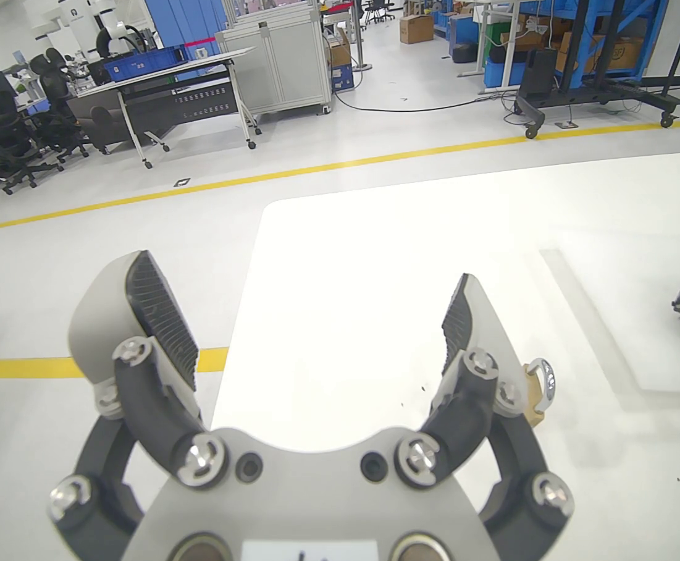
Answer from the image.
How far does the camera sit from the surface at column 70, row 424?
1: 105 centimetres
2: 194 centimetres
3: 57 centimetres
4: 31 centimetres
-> 1
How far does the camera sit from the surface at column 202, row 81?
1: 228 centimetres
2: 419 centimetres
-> 1
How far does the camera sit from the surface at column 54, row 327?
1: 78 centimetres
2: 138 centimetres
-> 2
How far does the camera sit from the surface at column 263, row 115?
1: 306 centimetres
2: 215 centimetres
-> 1
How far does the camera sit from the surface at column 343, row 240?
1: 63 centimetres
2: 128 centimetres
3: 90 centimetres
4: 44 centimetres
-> 4
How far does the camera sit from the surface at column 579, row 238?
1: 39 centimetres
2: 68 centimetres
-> 1
